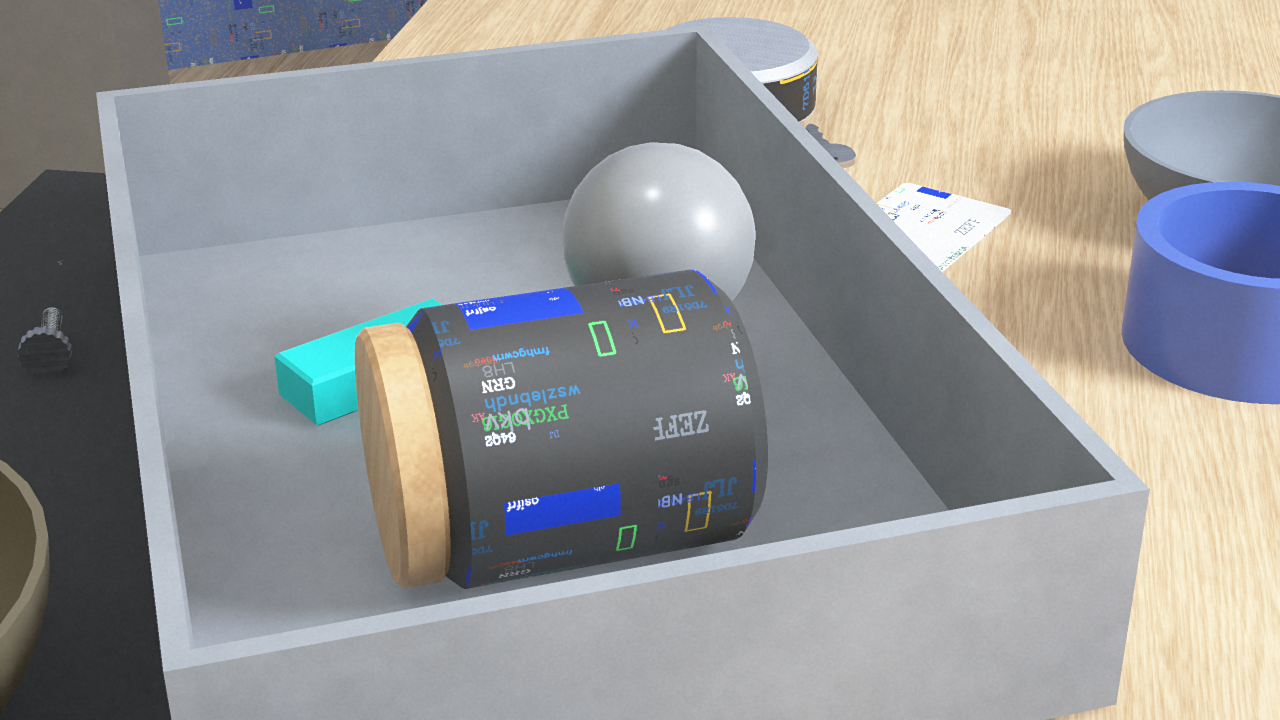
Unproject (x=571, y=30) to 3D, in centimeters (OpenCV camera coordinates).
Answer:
(-3.8, -18.3, 103.4)

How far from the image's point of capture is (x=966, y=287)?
767mm

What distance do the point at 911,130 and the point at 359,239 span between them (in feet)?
0.93

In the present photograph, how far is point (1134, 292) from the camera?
2.329ft

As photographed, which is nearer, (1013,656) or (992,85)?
(1013,656)

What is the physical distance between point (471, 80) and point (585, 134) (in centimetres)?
5.8

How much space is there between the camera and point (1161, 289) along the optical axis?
0.69 metres

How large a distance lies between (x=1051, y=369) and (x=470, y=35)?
44.6 cm

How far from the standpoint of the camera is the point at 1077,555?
50.5cm

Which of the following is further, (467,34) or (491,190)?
(467,34)

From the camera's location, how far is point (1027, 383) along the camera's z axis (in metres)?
0.55

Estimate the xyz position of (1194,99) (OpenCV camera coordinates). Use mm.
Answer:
(250, -118, 840)

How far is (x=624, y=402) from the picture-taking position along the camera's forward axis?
0.54 meters

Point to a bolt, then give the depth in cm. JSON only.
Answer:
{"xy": [45, 346], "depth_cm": 69.8}

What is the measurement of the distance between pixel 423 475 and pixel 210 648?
0.10 meters

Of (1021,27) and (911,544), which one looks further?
(1021,27)

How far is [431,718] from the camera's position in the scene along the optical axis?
467 mm

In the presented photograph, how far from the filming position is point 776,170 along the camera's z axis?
2.411ft
